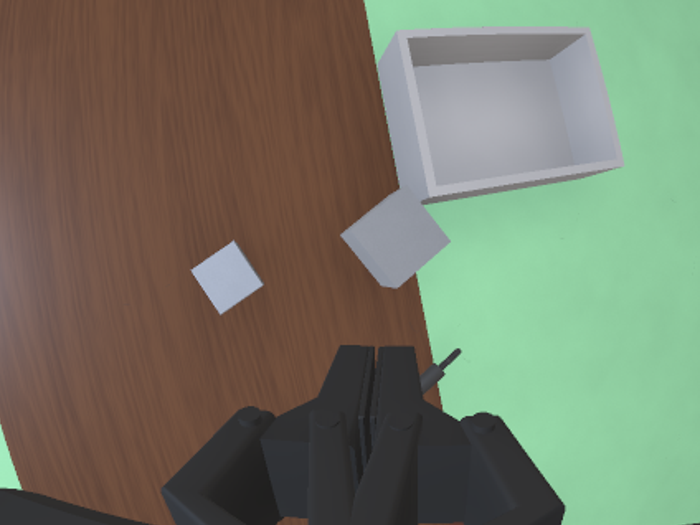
**Question:** Which side would I find the plug at (436, 372) on relative to my fingers, left or right?
**Answer:** right

**Question:** Depth estimate for the cube at (395, 238), please. (in centimetres) Leave out the unit.
**Answer:** 21.6

**Question:** Relative to the gripper's current aim, how far over and up or down is the tray at (496, 109), in centimetres? Leave out the unit. Count left and up as positive.
**Answer:** -5.2, +4.7

**Question:** Horizontal and vertical move so the jaws point at the spot at pixel (111, 368), in centimetres? Leave out the unit. Positive means left and up.
**Answer:** +13.5, -5.5

**Question:** For alignment with the cube at (227, 278), is a rightward move of the end effector required? Answer yes or no.
**Answer:** no

